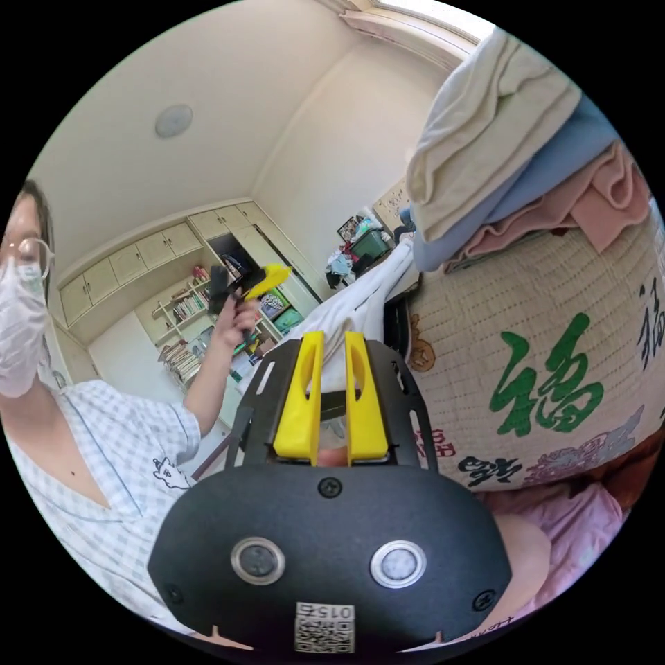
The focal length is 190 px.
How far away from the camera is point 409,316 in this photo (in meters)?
0.208

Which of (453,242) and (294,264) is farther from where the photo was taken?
(294,264)

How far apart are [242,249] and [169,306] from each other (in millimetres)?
1412

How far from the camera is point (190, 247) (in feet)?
7.198

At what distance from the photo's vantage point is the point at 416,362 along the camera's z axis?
206 millimetres

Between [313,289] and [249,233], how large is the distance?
143.1 centimetres

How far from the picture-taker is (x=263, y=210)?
3.051 m

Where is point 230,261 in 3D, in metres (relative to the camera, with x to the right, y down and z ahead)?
(-1.499, -1.118, 2.531)

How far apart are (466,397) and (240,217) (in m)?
3.735

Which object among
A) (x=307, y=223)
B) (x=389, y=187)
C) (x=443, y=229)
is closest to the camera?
(x=443, y=229)

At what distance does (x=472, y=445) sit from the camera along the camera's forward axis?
18.2cm

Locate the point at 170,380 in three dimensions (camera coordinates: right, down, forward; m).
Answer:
(-2.196, 0.587, 2.089)

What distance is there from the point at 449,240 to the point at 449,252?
0.017 metres

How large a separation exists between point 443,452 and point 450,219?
0.923ft

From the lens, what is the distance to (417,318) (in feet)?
0.695

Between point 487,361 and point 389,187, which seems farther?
point 389,187

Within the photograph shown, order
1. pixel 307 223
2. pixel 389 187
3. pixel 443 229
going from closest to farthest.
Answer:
pixel 443 229 → pixel 389 187 → pixel 307 223

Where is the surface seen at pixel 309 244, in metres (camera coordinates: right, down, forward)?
(-0.371, -1.573, 3.075)

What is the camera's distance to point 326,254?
304.4 cm

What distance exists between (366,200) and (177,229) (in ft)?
9.213

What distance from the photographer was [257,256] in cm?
273.2

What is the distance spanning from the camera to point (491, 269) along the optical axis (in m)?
0.151
